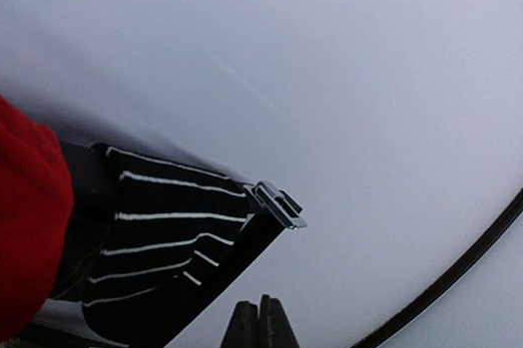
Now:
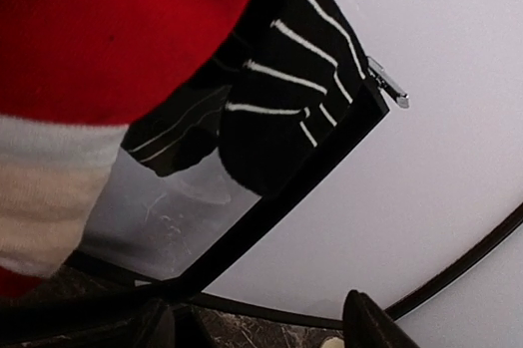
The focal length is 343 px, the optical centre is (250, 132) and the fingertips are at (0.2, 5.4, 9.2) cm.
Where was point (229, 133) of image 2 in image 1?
[92, 314]
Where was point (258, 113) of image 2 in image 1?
[114, 301]
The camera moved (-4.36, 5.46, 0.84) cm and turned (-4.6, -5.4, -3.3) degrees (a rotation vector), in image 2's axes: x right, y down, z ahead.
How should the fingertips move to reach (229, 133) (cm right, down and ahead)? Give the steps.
In image 1: (92, 314)
Lens distortion: too large to triangulate
Depth ≈ 10.2 cm
Right of the camera = (x - centre x) · depth / focal length = (229 - 250) · 10.2 / 343 = -0.6 cm
Down from the camera = (y - centre y) · depth / focal length = (133 - 132) · 10.2 / 343 = 0.0 cm
From the fingertips = (right, down, depth) - fingertips = (-0.6, 0.0, 10.2) - (0.2, 5.4, 9.2) = (-0.8, -5.4, 1.0) cm
Between the fingers? no
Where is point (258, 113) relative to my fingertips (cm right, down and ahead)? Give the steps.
In image 1: (114, 301)
Lens distortion: too large to triangulate
Depth ≈ 10.5 cm
Right of the camera = (x - centre x) · depth / focal length = (258 - 250) · 10.5 / 343 = 0.2 cm
Down from the camera = (y - centre y) · depth / focal length = (113 - 132) · 10.5 / 343 = -0.6 cm
From the fingertips = (right, down, depth) - fingertips = (0.2, -0.6, 10.5) - (0.2, 5.4, 9.2) = (0.0, -6.0, 1.3) cm
Between the fingers? no
